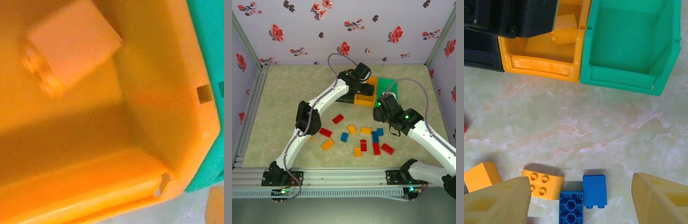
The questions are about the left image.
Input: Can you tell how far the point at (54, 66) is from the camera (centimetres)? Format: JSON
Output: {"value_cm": 16.4}
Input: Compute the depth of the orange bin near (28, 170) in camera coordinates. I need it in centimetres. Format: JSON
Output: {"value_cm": 19.0}
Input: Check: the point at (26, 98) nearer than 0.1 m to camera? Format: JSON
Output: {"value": false}
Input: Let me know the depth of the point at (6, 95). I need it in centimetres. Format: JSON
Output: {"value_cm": 18.6}
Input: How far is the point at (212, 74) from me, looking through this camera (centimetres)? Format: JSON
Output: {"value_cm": 14.0}
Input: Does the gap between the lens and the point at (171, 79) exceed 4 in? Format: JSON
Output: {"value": true}
